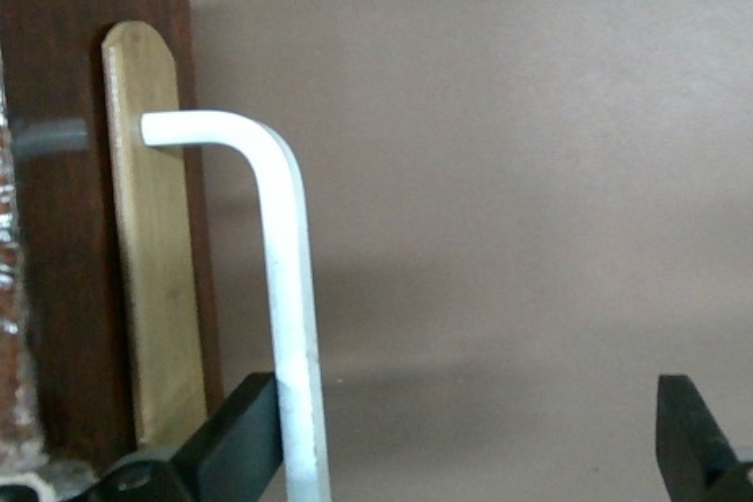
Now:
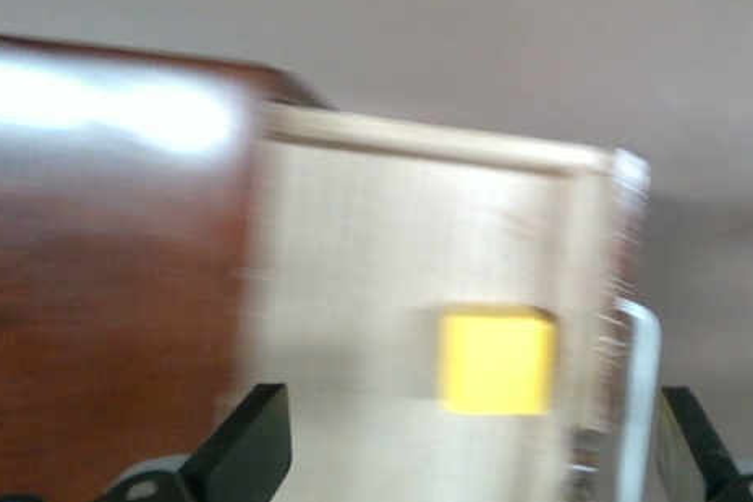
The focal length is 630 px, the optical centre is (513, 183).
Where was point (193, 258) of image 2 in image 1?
out of view
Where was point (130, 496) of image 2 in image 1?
on the gripper
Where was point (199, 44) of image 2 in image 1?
out of view
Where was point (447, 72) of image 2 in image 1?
out of view
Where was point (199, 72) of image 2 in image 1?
out of view
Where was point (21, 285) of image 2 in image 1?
out of view
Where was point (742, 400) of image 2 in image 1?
out of view
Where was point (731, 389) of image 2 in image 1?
out of view
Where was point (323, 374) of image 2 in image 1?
out of view
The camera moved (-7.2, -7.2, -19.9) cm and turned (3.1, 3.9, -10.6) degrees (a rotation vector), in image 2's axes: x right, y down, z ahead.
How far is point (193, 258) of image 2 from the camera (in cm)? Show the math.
Match in image 1: out of view, so can't triangulate
Estimated depth ≈ 25.3 cm
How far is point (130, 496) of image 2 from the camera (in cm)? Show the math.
Match in image 1: it moves with the camera, so can't triangulate
Estimated depth ≈ 10.2 cm
